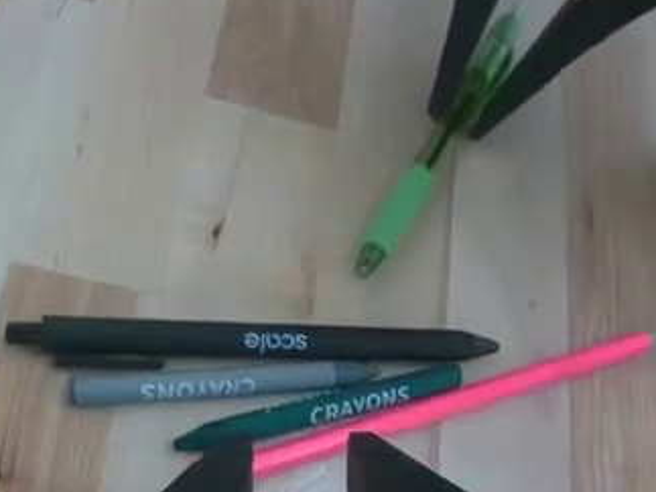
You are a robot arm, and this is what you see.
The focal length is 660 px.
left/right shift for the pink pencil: right: 0.056 m
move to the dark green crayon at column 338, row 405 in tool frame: right: 0.018 m, down: 0.027 m and forward: 0.075 m
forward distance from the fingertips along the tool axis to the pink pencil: 0.084 m
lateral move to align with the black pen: left: 0.008 m
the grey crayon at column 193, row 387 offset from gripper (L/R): left: 0.023 m
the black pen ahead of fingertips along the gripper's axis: 0.080 m
